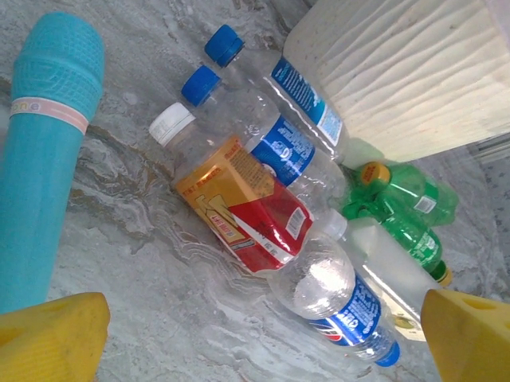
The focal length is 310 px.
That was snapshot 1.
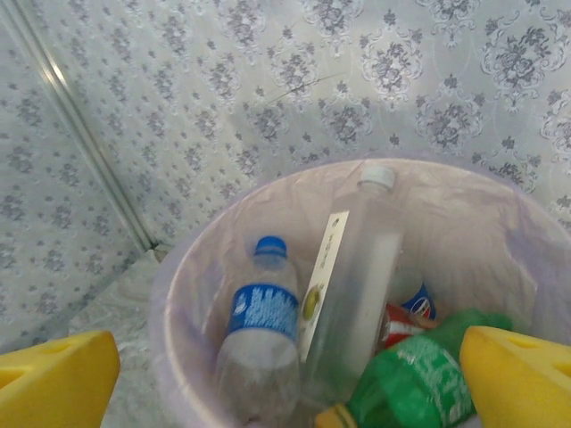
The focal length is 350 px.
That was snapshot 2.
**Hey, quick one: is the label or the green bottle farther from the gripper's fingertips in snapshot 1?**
the green bottle

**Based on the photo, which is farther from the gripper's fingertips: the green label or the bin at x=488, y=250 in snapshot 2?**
the bin

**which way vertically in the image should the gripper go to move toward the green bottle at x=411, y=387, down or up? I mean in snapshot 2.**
down

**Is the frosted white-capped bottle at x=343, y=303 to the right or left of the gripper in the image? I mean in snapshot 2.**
right

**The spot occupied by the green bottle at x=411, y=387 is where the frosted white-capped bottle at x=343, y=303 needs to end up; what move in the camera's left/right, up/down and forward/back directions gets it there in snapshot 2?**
right 34 millimeters; down 39 millimeters; back 57 millimeters

